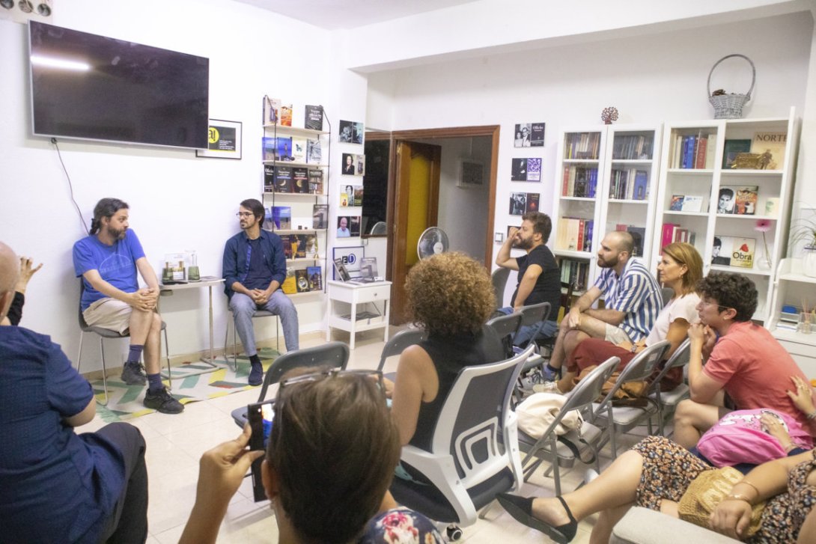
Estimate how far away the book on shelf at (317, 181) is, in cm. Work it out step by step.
Edge pixels: (316, 168), (316, 194)
True size ≈ 25.3 cm
Apparent size = 194 - 168 = 26 px
Focal length ≈ 550 px
Depth = focal length · true size / apparent size = 550 · 25.3 / 26 = 535.2 cm
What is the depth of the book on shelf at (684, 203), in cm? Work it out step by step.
Edge pixels: (669, 202), (703, 204)
True size ≈ 25.7 cm
Apparent size = √((703 - 669)² + (204 - 202)²) = 34 px
Depth = focal length · true size / apparent size = 550 · 25.7 / 34 = 415.7 cm
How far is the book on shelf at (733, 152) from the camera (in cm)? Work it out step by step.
Edge pixels: (730, 138), (730, 169)
True size ≈ 22.0 cm
Apparent size = 169 - 138 = 31 px
Depth = focal length · true size / apparent size = 550 · 22.0 / 31 = 390.3 cm
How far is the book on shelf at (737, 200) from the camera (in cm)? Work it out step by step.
Edge pixels: (717, 200), (757, 200)
True size ≈ 29.0 cm
Apparent size = 757 - 717 = 40 px
Depth = focal length · true size / apparent size = 550 · 29.0 / 40 = 398.8 cm
